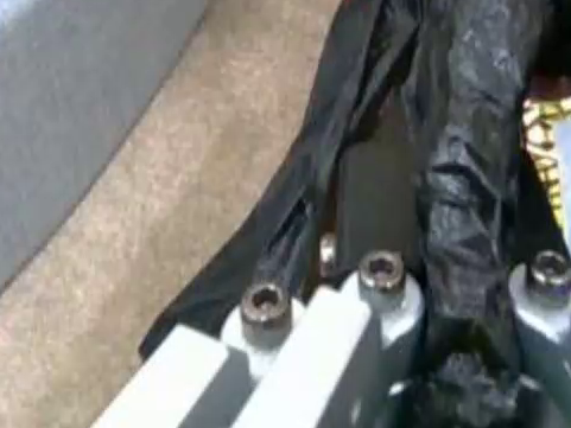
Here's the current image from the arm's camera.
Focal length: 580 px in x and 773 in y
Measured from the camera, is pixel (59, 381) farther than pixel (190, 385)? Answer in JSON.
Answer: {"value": true}
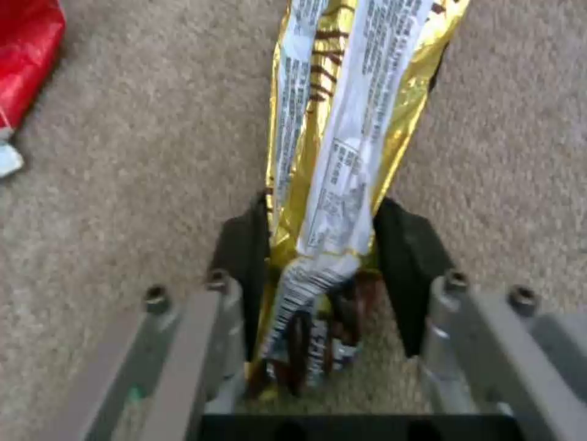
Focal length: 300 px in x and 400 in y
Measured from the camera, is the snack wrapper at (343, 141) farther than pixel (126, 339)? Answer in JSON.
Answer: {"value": true}
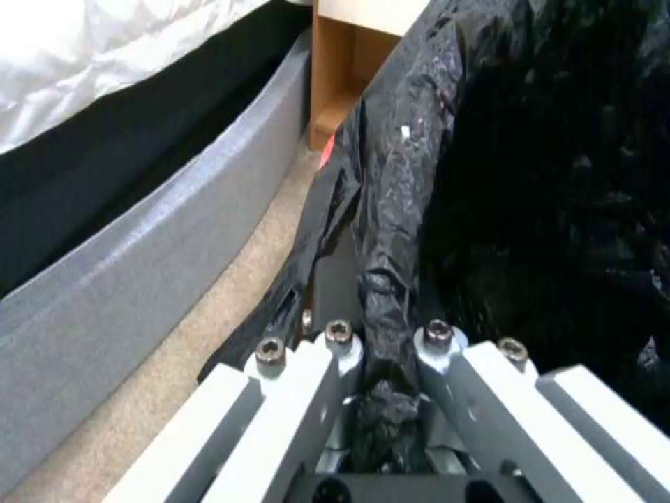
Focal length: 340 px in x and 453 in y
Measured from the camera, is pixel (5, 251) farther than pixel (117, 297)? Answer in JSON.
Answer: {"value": false}
